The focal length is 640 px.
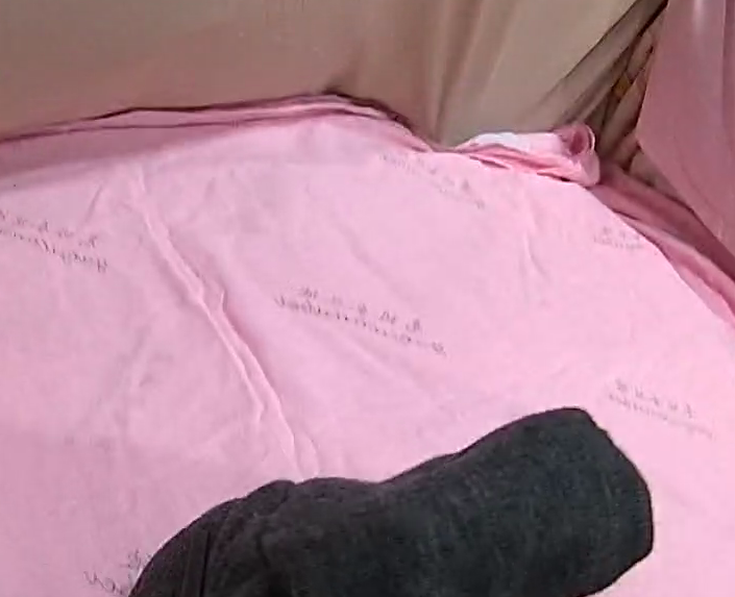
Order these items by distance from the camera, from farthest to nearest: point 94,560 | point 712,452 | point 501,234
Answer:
point 501,234, point 712,452, point 94,560

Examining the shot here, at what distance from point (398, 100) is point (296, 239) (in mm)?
235

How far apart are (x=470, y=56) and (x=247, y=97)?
8.36 inches

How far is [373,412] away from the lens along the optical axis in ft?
1.190

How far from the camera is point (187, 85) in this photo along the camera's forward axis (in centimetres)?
48.3

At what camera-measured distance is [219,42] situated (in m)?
0.450

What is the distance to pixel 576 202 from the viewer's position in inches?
25.28

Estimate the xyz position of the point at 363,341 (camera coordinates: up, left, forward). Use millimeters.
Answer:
(-27, 3, 407)

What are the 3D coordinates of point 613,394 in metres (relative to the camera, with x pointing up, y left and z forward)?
(-0.063, -0.180, 0.439)

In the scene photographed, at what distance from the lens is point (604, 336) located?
490 millimetres

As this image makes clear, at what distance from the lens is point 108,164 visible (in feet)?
1.552

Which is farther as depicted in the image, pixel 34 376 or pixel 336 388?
pixel 336 388

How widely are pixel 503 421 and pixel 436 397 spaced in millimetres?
44

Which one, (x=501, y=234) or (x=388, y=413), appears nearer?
(x=388, y=413)

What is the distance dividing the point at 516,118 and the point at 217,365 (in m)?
0.458

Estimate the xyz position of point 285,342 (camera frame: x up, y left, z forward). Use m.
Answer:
(-0.027, 0.050, 0.389)

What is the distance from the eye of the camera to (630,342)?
0.497 meters

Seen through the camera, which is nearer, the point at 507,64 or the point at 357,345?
the point at 357,345

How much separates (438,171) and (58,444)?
42.9cm

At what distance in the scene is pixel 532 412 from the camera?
39.7cm

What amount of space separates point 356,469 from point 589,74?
1.817 ft

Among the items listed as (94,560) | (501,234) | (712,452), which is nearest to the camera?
(94,560)

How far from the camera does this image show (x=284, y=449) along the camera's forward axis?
1.081ft
